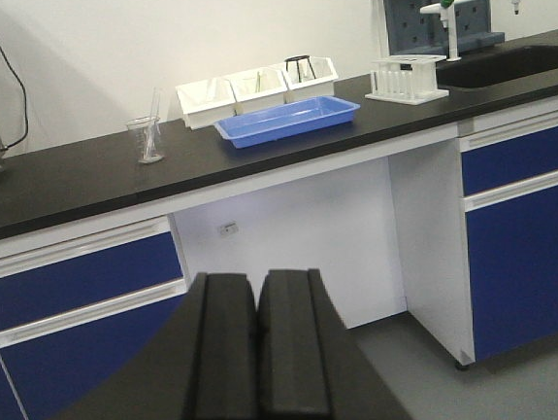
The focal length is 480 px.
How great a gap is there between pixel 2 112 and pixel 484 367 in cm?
164.7

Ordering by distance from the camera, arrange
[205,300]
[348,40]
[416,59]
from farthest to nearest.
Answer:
[348,40], [416,59], [205,300]

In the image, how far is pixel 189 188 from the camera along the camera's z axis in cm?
93.9

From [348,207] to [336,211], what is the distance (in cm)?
4.2

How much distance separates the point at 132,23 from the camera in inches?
58.88

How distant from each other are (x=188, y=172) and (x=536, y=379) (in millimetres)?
1077

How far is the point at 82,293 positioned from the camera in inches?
38.28

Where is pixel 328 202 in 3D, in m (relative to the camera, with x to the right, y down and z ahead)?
(0.149, -0.022, 1.451)

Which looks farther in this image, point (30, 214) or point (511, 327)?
point (511, 327)

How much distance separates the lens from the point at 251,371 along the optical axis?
83 millimetres

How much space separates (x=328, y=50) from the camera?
5.502ft

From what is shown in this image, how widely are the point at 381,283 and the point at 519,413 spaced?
1.653 ft

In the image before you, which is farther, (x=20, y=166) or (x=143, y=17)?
(x=143, y=17)

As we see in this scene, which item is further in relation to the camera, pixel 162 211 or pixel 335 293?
pixel 335 293

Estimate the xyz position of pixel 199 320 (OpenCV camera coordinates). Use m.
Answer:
(-0.016, 0.022, 0.094)

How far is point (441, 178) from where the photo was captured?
1.200 m

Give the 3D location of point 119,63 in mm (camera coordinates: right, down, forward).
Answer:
(-521, -478, 1526)

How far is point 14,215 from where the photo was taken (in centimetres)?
92.2

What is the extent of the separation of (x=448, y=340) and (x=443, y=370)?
3.37 inches

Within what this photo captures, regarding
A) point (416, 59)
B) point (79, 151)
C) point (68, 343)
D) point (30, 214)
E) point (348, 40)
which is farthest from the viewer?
point (348, 40)

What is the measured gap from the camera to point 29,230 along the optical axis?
34.98 inches

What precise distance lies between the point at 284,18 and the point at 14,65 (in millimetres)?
887

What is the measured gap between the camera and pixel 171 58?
1558mm
